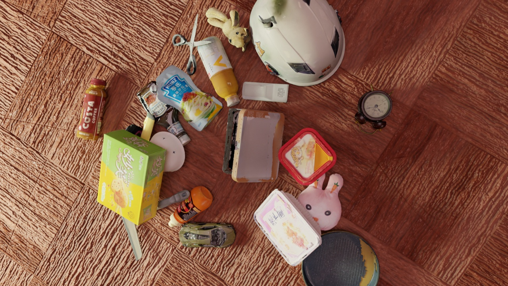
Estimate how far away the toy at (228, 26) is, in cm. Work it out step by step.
Endpoints: (209, 8), (247, 44)
Actual size: about 13.9 cm
Size in pixels = sqrt((247 - 209)^2 + (44 - 8)^2) = 52 px
Focal length: about 360 px
Depth = focal length * actual size / size in pixels = 360 * 13.9 / 52 = 96.2 cm
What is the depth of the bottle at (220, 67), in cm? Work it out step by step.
Endpoints: (205, 38), (234, 105)
Actual size: about 19.7 cm
Size in pixels = sqrt((234 - 205)^2 + (105 - 38)^2) = 73 px
Depth = focal length * actual size / size in pixels = 360 * 19.7 / 73 = 97.2 cm
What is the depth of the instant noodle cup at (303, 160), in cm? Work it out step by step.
Endpoints: (292, 137), (324, 174)
Actual size: about 12.3 cm
Size in pixels = sqrt((324 - 292)^2 + (174 - 137)^2) = 49 px
Depth = focal length * actual size / size in pixels = 360 * 12.3 / 49 = 90.4 cm
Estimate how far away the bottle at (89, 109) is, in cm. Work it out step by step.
Endpoints: (99, 79), (86, 139)
Actual size: about 17.5 cm
Size in pixels = sqrt((99 - 86)^2 + (139 - 79)^2) = 61 px
Depth = focal length * actual size / size in pixels = 360 * 17.5 / 61 = 103.3 cm
